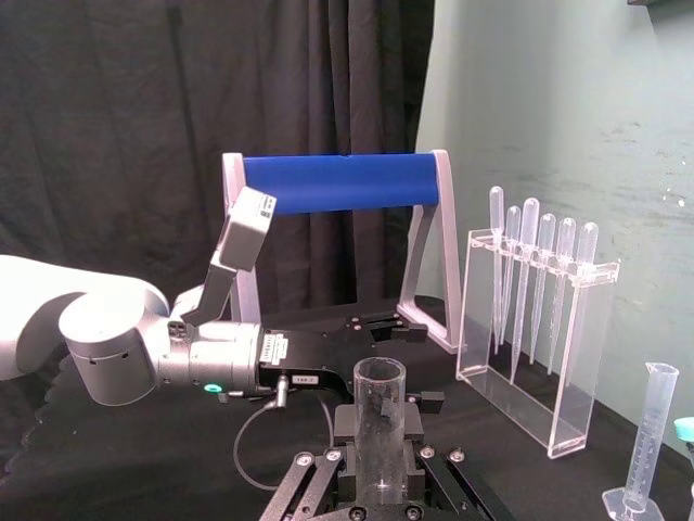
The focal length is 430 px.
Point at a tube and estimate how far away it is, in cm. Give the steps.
Location: (380, 435)
Edges: (355, 434), (405, 434)
Size in pixels = 405 - 355 = 50 px
Actual size ≈ 1.7 cm
Distance = focal length * actual size / size in pixels = 430 * 1.7 / 50 = 14.6 cm
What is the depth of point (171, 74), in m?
1.04
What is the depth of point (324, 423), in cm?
45.8
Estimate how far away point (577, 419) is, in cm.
40.5
